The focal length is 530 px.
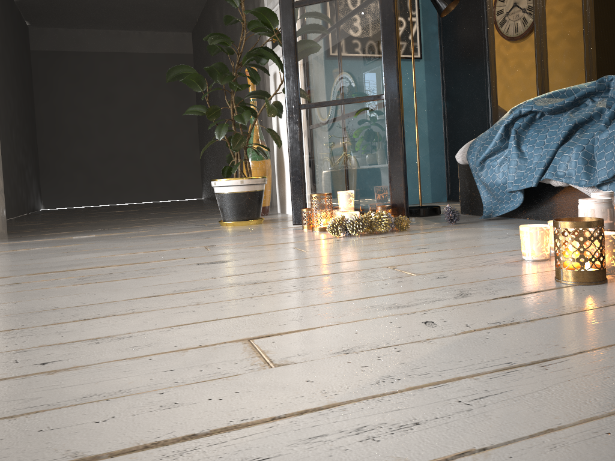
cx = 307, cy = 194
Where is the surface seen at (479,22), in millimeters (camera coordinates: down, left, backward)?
(-1254, -1256, -3879)

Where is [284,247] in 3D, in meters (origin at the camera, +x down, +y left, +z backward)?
(0.21, 0.09, -2.14)

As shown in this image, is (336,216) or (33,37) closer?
(336,216)

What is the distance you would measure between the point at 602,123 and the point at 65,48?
348 inches

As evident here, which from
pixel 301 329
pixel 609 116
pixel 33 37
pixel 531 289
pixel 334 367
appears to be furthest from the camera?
pixel 33 37

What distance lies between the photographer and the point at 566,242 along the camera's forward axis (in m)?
1.35

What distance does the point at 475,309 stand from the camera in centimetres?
102

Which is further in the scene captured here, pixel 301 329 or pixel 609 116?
pixel 609 116

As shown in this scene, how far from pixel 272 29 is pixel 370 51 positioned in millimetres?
759

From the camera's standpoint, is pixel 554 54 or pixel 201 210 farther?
pixel 201 210

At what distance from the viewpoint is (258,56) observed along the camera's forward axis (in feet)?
11.0

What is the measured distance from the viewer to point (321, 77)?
285 cm

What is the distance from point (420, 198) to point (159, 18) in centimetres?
687

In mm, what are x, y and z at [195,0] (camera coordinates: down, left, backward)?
(-2883, 1670, -7922)

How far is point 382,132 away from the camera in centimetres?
272

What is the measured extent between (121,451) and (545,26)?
4225 millimetres

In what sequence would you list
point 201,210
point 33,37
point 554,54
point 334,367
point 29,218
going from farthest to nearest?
1. point 33,37
2. point 29,218
3. point 201,210
4. point 554,54
5. point 334,367

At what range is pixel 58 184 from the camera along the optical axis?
887 centimetres

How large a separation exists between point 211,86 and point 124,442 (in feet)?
10.0

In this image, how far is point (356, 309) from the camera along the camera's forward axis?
1.08m

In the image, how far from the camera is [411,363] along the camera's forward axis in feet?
2.47

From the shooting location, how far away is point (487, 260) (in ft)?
5.08

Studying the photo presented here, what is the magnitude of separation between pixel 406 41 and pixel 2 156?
458 centimetres
